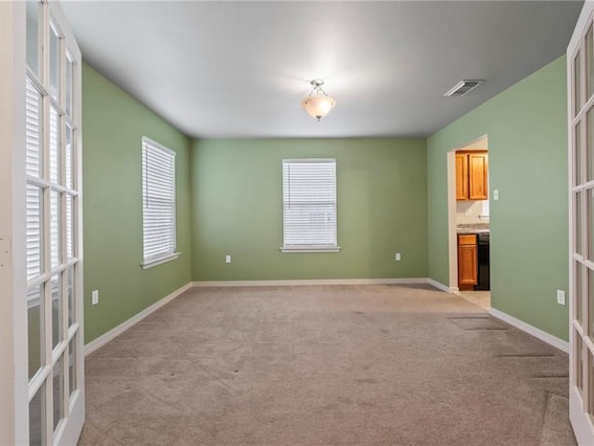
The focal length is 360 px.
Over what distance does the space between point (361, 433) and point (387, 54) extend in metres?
2.76

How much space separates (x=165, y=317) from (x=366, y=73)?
343 centimetres

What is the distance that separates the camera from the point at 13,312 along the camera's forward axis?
1100 millimetres

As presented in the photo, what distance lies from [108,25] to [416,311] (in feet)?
13.4

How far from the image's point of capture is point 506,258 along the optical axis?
3910mm

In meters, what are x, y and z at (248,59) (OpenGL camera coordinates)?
(-0.41, 1.38, -3.08)

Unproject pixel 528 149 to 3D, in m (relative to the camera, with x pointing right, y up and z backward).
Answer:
(2.27, 0.72, -3.49)

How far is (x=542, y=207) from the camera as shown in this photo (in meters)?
3.33

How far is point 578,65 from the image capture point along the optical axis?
1702 mm

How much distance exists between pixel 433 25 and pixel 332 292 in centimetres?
387

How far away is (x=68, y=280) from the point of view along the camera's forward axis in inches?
68.4

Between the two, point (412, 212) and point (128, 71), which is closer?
point (128, 71)

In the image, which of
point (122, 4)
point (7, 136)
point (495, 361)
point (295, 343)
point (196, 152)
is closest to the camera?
point (7, 136)

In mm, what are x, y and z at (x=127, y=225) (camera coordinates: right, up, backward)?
(-1813, -28, -3950)

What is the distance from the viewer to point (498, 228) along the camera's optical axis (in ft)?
13.3

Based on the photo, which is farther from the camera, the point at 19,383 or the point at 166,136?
the point at 166,136

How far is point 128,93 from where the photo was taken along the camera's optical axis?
155 inches

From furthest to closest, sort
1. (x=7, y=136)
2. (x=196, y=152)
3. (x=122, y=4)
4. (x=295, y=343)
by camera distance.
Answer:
(x=196, y=152) → (x=295, y=343) → (x=122, y=4) → (x=7, y=136)

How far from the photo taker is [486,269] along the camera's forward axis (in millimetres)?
5532

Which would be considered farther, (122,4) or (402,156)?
(402,156)

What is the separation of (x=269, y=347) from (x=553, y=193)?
2.88 m

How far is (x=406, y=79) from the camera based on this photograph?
3522 mm

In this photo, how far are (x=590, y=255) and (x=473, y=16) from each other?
1772 mm
